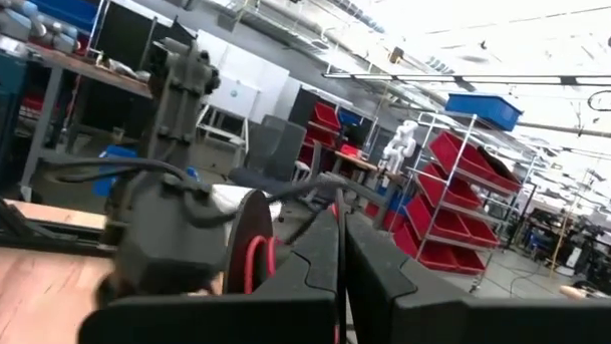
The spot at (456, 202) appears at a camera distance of 9.9 ft.
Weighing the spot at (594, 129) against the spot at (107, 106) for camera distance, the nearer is the spot at (107, 106).
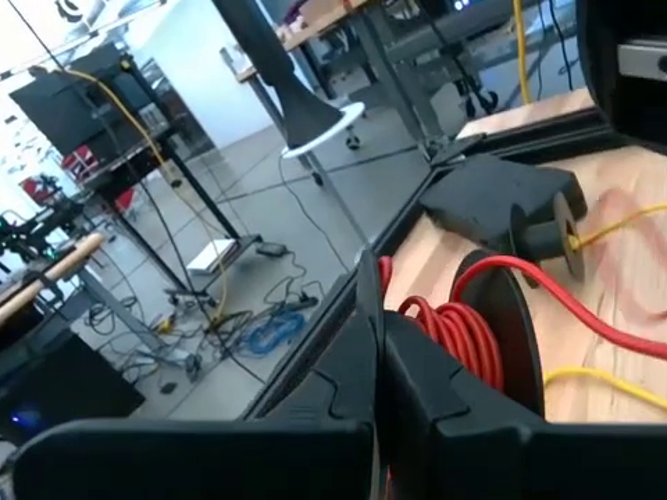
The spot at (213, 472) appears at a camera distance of 0.1 ft.
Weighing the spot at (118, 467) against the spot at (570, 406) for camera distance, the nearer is the spot at (118, 467).
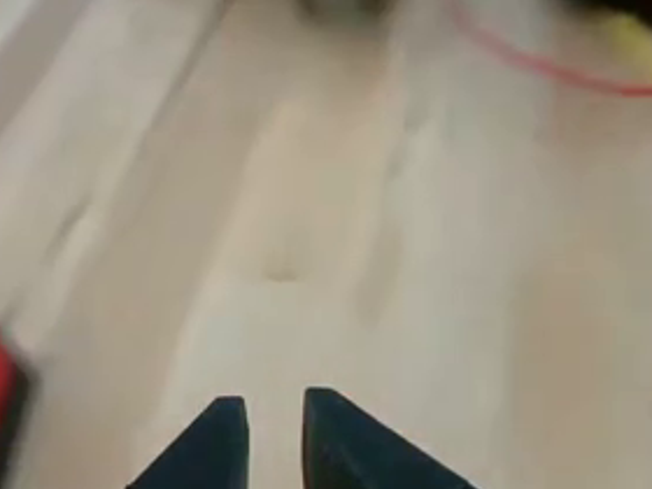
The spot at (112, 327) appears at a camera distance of 0.7 ft.
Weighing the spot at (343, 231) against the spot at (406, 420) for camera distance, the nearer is the spot at (406, 420).
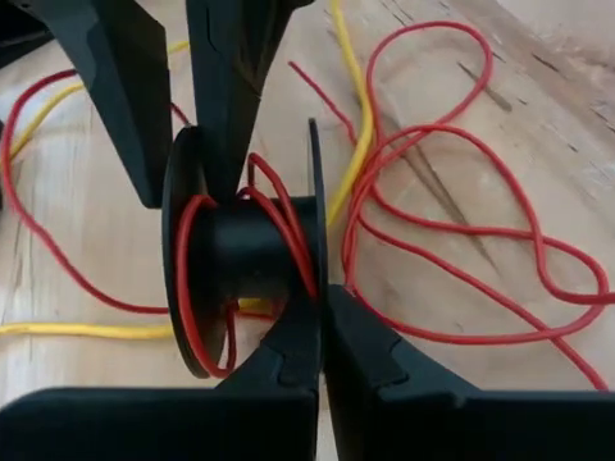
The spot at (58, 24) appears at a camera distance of 0.4 ft.
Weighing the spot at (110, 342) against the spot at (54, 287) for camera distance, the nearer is the spot at (110, 342).
